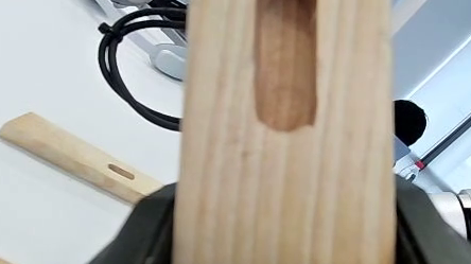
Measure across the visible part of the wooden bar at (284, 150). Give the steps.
Physical size ≈ 4.1 cm
Edge pixels: (182, 150), (391, 150)
Apparent size = 391 − 182 = 209 px
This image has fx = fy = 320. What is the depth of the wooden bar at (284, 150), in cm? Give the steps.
Depth = focal length × physical size / apparent size = 320 × 4.1 / 209 = 6.3 cm
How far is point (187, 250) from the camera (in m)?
0.063
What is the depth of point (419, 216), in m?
0.063
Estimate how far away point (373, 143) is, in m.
0.062
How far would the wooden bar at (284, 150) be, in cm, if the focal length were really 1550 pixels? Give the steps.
Depth = focal length × physical size / apparent size = 1550 × 4.1 / 209 = 30.4 cm
